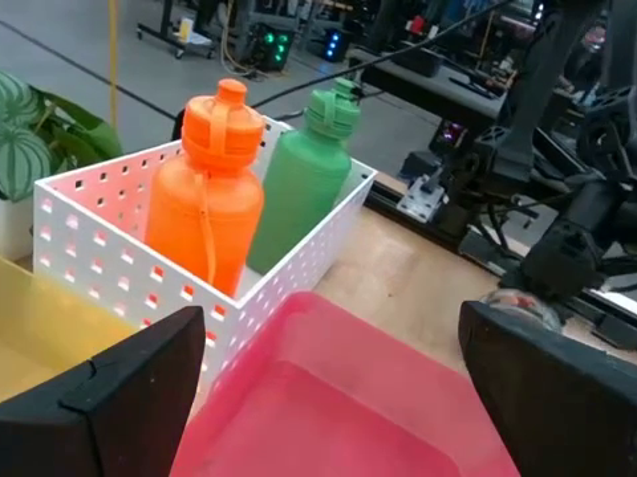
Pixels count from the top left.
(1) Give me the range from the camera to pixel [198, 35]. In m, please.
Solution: 4.106
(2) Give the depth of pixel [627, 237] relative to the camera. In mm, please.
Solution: 401
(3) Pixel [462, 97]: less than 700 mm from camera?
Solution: nope
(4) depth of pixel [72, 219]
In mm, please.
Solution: 230
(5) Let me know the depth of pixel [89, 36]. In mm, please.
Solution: 3545
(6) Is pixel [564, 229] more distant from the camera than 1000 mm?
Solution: nope
